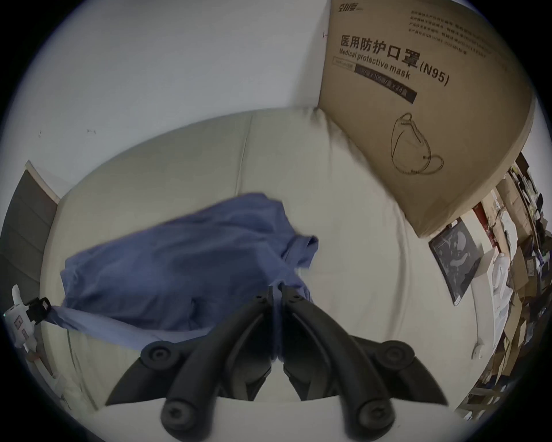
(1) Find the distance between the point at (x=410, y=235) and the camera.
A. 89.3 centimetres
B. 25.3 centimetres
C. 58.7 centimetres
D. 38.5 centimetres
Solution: B. 25.3 centimetres
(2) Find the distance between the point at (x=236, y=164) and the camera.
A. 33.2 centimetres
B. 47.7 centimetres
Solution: A. 33.2 centimetres
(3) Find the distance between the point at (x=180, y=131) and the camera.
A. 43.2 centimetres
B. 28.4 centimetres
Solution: A. 43.2 centimetres
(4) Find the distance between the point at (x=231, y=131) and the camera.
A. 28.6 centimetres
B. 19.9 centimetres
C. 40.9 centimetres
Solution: C. 40.9 centimetres
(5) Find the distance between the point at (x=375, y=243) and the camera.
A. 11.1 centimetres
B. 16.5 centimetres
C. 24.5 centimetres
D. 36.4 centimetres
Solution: C. 24.5 centimetres
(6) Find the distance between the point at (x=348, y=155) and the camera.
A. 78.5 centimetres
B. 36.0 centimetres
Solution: B. 36.0 centimetres
